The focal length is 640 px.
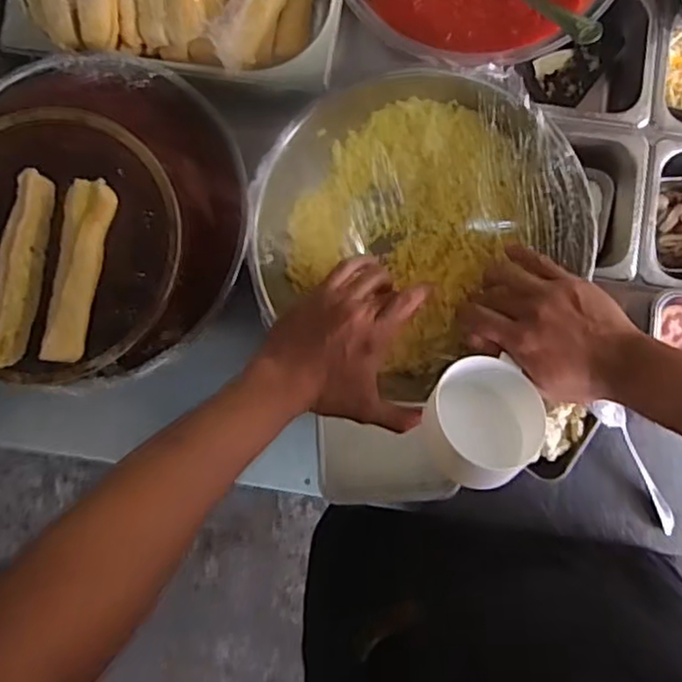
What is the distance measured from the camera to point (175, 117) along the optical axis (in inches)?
30.37

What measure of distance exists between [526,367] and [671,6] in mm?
438

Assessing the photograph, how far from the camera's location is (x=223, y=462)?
48.3cm

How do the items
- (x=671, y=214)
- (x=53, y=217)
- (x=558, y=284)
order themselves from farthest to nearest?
1. (x=671, y=214)
2. (x=53, y=217)
3. (x=558, y=284)

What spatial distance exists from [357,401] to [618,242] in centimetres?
34.5

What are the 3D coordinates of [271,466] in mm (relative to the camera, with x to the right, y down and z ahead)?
(-69, 124, 745)

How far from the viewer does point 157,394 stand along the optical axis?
2.601 feet

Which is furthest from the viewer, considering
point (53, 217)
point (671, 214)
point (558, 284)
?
point (671, 214)

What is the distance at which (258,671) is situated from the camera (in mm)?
1597

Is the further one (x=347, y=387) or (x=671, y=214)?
(x=671, y=214)

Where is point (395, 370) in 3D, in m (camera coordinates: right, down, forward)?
(0.057, 0.023, 0.649)

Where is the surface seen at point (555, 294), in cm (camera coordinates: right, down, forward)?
(18.0, -4.0, 52.4)

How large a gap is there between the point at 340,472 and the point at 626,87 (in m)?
0.537

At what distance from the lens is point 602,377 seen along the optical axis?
511mm

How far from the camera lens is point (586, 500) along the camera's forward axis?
685 mm

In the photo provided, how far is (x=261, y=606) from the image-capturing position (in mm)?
1587

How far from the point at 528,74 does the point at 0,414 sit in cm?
70.0

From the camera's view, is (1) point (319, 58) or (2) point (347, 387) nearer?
(2) point (347, 387)

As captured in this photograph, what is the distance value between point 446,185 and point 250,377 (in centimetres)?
26.8

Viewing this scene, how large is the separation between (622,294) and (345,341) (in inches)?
13.95

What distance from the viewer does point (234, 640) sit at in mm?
1589

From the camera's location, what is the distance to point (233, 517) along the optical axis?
5.091ft
